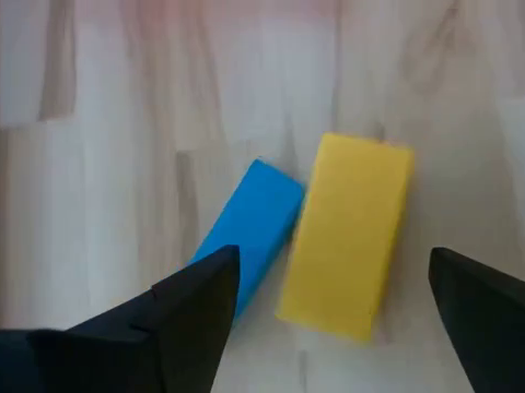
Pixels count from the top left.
Operator: Is the blue block seen at <248, 228> off the gripper's direction of travel by a distance of at most 1 cm? Return a boolean.
Robot: False
Operator: Which direction, right or left, gets the yellow block seen at <346, 236> over to the blue block seen at <248, 228>?
Robot: left
